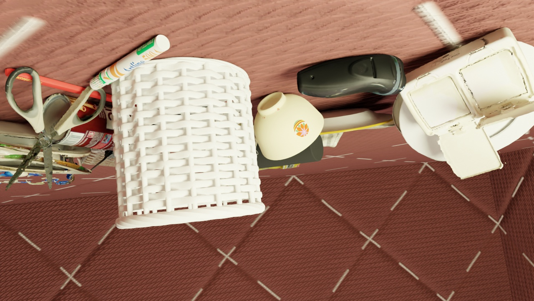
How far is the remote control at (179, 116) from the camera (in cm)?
67.6
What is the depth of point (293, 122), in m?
0.586
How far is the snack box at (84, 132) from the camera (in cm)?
56.3
